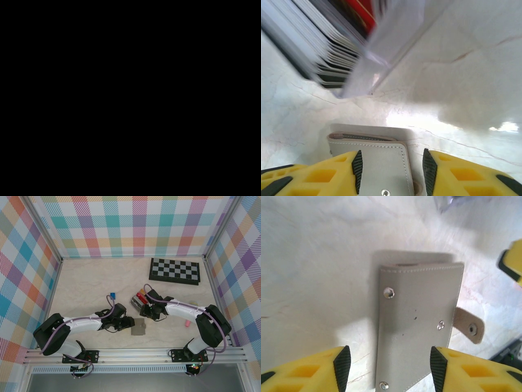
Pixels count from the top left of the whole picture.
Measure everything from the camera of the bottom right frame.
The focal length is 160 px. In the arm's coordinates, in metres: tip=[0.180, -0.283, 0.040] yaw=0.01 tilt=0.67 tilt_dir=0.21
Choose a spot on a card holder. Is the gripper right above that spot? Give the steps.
Card holder: pixel (418, 330)
Spot straight below the gripper: (368, 335)
Offset right in the image ≈ 0.034 m
Offset up in the image ≈ -0.001 m
Image right, in the arm's axes = (cos(yaw), sin(yaw)) = (cos(0.01), sin(0.01)) = (1.000, 0.010)
Image up, in the arm's axes = (-sin(yaw), cos(yaw)) = (-0.010, 1.000)
Move = offset right * image right + offset up * image up = 0.034 * (1.000, 0.010) + (-0.001) * (-0.010, 1.000) = (0.034, -0.001) m
Target = tip + move = (0.180, -0.283) + (0.034, -0.001) = (0.214, -0.284) m
Length of the move = sqrt(0.034^2 + (-0.001)^2) = 0.034 m
Lined up (within 0.02 m)? 0.034 >= 0.02, so no
